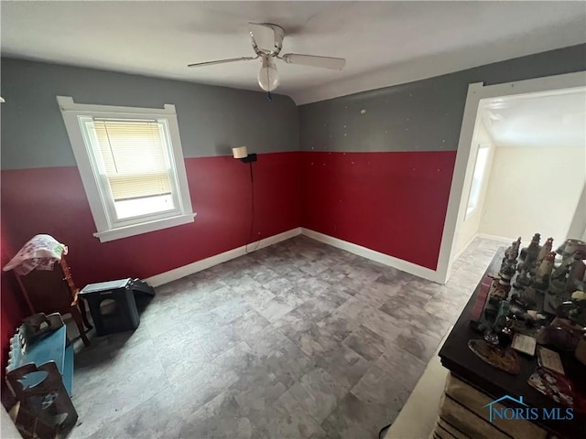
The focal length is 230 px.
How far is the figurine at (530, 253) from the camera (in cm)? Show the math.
Edges: (535, 233), (525, 274)
Actual span ≈ 24.8 cm
Apparent span = √((535 - 525)² + (274 - 233)²) = 42 px
Depth = focal length · actual span / apparent span = 230 · 24.8 / 42 = 135.8 cm
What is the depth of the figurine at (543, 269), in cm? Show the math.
Edges: (550, 251), (539, 289)
Actual span ≈ 20.8 cm
Apparent span = √((550 - 539)² + (289 - 251)²) = 40 px
Depth = focal length · actual span / apparent span = 230 · 20.8 / 40 = 119.6 cm
